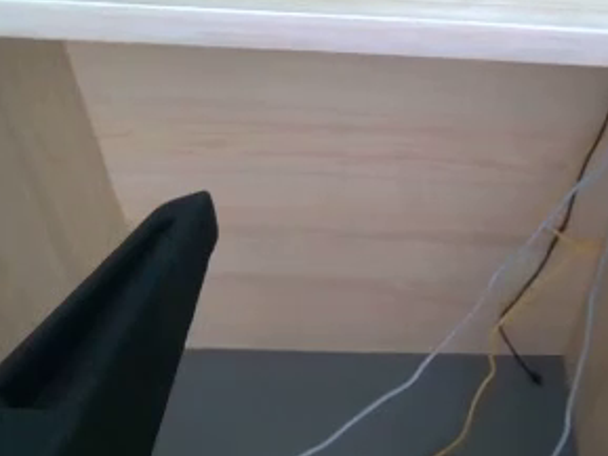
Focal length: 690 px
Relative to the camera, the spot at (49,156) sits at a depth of 94 cm.
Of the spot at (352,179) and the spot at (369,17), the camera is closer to the spot at (369,17).
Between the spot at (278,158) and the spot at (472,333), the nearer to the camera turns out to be the spot at (278,158).
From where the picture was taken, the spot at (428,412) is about 126 cm away.
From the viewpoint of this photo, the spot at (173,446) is 127 cm away.
